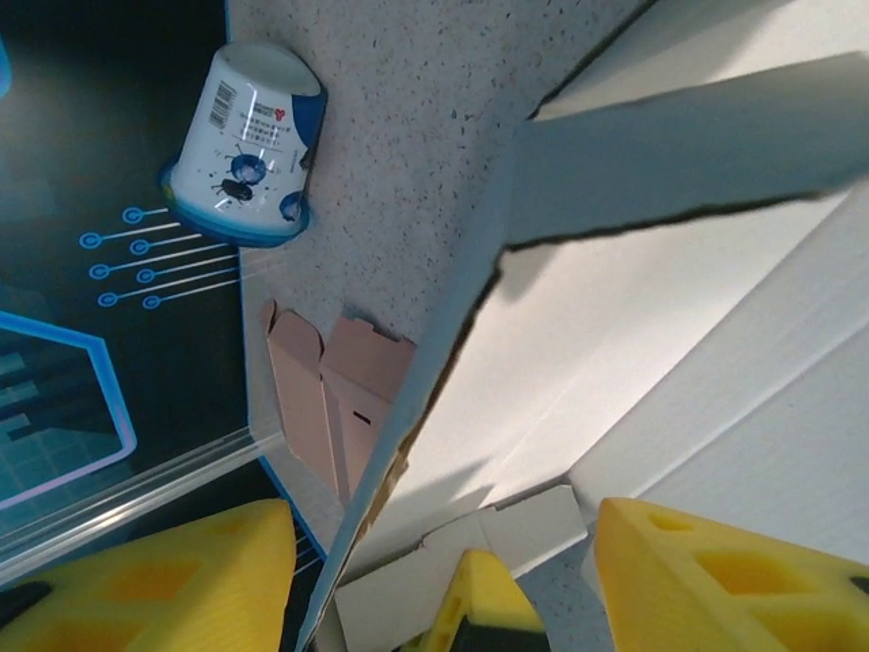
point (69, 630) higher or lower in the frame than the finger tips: lower
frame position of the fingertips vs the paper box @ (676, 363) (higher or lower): lower
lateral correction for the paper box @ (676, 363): right
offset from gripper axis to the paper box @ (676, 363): right: 9cm, then down: 3cm
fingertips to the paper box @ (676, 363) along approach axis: 11cm
